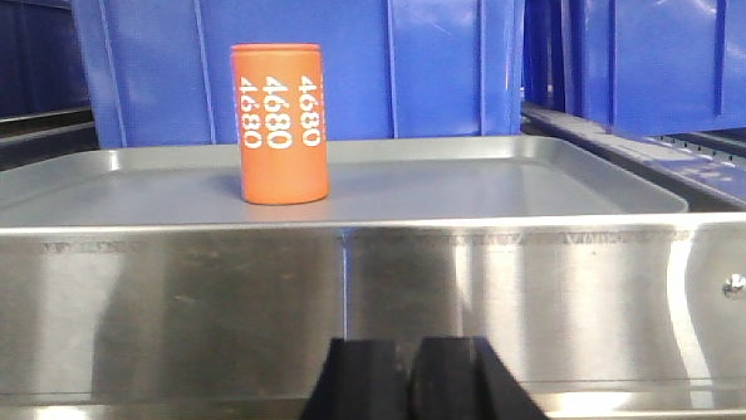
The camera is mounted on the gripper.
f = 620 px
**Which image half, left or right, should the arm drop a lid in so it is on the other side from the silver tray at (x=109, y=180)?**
right

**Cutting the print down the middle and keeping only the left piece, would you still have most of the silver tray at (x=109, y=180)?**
yes

